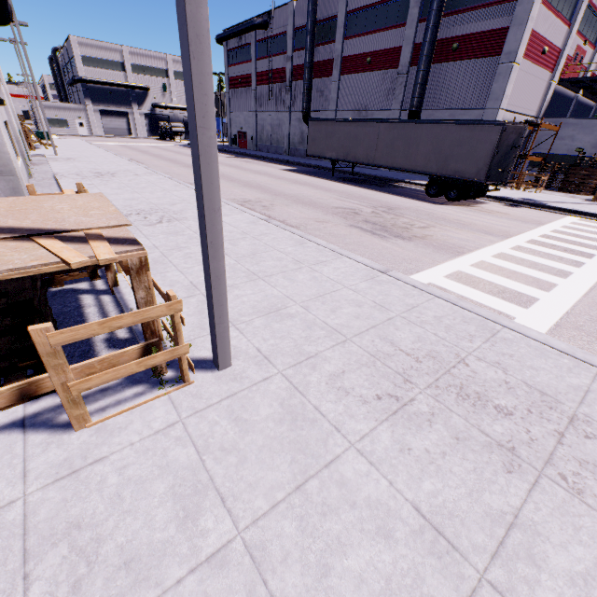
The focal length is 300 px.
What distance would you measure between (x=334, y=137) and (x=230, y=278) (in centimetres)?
2104

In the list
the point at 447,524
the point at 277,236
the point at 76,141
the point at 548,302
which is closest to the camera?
the point at 447,524

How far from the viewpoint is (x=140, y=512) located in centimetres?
234

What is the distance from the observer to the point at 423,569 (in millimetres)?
2133

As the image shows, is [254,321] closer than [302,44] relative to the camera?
Yes

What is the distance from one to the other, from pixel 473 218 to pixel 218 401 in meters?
14.3

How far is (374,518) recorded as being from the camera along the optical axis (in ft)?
7.88

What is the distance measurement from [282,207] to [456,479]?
39.9 ft

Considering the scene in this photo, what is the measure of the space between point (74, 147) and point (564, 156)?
45.4 m

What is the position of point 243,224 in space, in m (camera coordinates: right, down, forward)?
(-1.76, -2.39, 9.60)

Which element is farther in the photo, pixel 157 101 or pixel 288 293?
pixel 157 101

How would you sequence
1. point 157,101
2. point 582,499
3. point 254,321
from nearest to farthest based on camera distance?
1. point 582,499
2. point 254,321
3. point 157,101

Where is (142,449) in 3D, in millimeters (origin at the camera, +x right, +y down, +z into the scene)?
(-1464, 1412, 2797)

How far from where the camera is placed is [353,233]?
1032cm

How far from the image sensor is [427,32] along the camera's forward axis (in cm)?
2109

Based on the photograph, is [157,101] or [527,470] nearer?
[527,470]

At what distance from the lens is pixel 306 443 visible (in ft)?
9.66

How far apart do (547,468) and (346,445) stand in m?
1.92

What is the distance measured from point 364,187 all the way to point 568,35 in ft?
66.8

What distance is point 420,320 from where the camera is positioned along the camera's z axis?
5086mm

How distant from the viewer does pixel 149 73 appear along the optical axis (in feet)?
196

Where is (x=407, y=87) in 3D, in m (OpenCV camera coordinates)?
(9.11, -17.72, 25.03)

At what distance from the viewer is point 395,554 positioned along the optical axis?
220 cm
